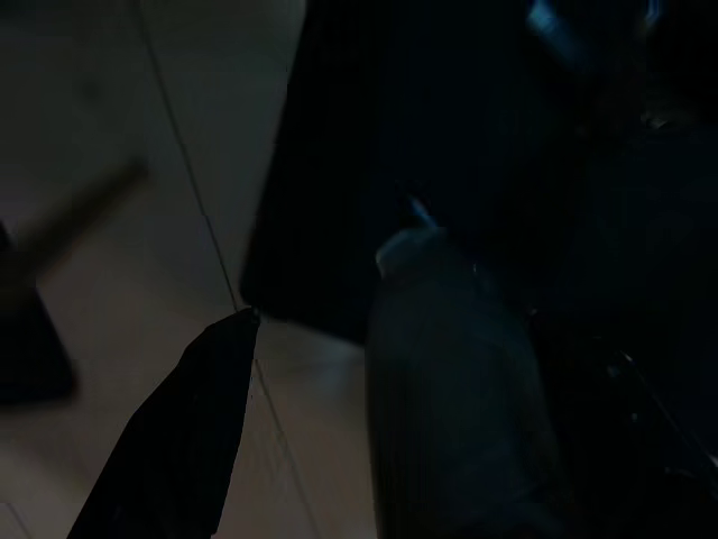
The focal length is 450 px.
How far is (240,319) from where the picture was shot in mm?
105

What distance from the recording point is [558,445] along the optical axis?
8.9cm

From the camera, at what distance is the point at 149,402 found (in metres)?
0.08

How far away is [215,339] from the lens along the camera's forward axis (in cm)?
9.4
